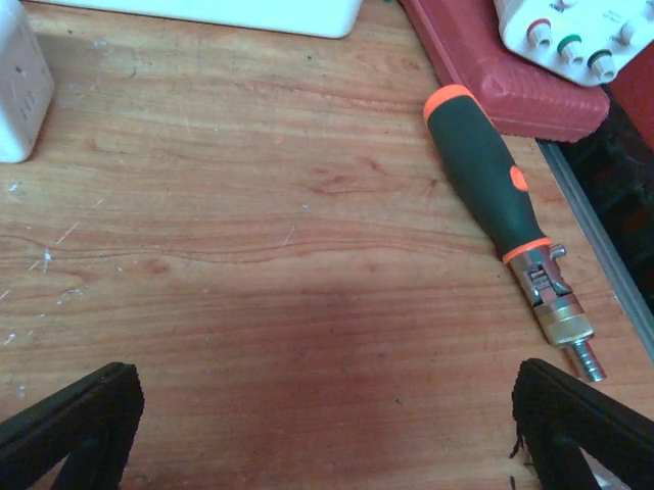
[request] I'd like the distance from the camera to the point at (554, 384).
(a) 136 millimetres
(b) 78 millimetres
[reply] (b)
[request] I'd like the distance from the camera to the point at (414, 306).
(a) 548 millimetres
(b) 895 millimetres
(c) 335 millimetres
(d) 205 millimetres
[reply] (d)
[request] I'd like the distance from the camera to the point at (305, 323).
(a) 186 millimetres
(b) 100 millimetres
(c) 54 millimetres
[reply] (a)
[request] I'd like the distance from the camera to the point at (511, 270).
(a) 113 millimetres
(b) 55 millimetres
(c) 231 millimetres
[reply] (c)
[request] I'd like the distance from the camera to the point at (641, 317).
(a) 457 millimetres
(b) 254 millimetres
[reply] (b)
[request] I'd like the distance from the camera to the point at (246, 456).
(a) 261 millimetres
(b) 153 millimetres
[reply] (b)
